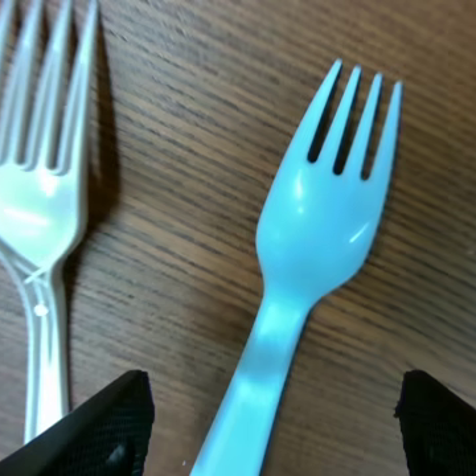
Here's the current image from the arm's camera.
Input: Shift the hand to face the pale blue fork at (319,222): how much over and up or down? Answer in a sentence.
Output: The planar move that aligns the end effector with the pale blue fork at (319,222) is 0.4 inches to the right and 1.3 inches up.
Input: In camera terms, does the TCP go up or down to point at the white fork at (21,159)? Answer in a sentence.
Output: Going by the hand-eye camera, the hand must shift toward the white fork at (21,159) up.
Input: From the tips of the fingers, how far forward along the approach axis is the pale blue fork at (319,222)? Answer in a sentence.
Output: The gripper's remaining advance to be level with the pale blue fork at (319,222) is 0.6 inches.
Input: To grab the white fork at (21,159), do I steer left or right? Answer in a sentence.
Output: Relative to the end effector, the white fork at (21,159) falls on the left.
